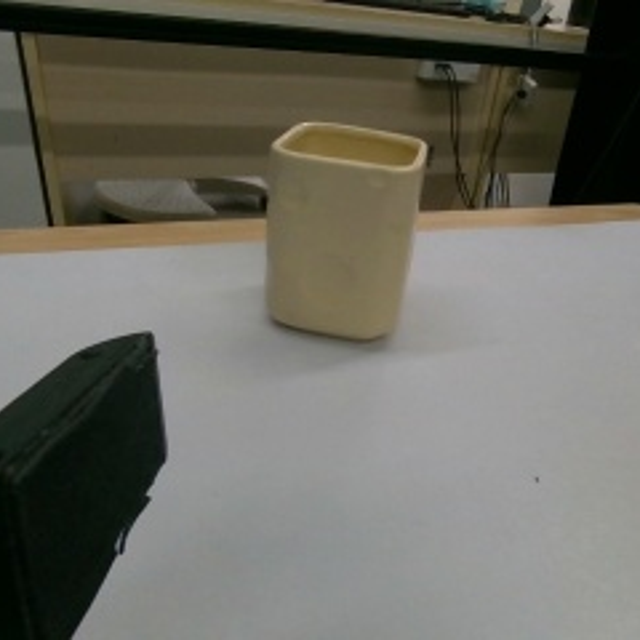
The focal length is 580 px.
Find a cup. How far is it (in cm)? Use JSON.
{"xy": [345, 230], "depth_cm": 30.9}
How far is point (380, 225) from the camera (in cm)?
30.7
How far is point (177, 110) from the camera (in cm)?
134.3
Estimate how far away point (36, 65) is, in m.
1.178
